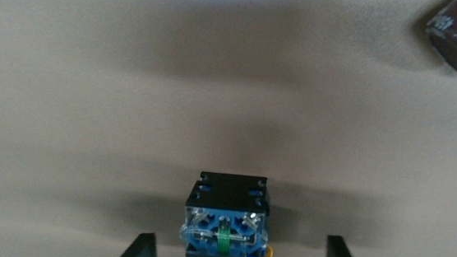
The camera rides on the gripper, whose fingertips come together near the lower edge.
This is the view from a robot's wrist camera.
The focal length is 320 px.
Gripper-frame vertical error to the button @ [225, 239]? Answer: The button @ [225, 239] is 1.6 cm up.
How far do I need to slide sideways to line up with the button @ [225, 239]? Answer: From here, 0.6 cm to the left.
